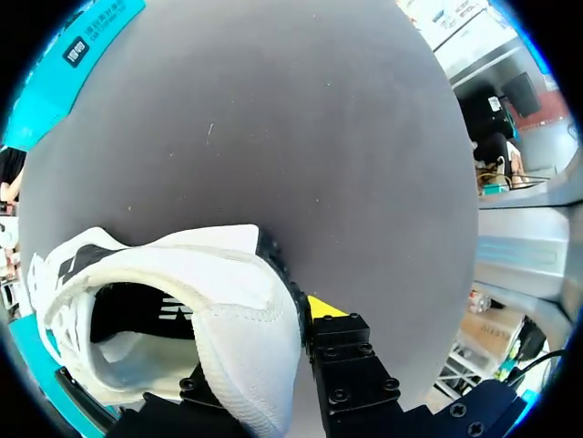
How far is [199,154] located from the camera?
137mm

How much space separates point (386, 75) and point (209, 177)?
23.1 centimetres

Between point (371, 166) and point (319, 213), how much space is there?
0.07 metres

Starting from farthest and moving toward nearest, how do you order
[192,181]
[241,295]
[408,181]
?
[408,181] > [192,181] > [241,295]

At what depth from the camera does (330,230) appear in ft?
0.49

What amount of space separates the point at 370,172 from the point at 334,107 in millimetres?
69

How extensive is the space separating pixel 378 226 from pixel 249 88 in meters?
0.17

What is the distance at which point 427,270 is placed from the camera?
167 mm

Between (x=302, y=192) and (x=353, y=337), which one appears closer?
(x=353, y=337)

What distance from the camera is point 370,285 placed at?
157 millimetres

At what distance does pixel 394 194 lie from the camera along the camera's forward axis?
0.16 metres

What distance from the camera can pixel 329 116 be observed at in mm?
150

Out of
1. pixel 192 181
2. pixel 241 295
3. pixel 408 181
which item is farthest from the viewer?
pixel 408 181

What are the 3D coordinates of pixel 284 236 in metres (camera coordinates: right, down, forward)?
(-0.004, 0.010, 0.146)

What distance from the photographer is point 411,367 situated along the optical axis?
0.563 feet

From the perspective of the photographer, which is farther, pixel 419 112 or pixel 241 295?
pixel 419 112

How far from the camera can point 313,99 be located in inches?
5.85

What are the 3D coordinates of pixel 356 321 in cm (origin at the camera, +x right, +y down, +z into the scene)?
(3.3, 4.9, 8.3)

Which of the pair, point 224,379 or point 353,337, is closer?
point 224,379

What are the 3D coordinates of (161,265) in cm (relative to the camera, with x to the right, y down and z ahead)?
(-5.3, 1.8, 6.5)

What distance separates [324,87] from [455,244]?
234mm

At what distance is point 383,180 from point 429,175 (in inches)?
2.71

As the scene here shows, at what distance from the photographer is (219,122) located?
0.14m
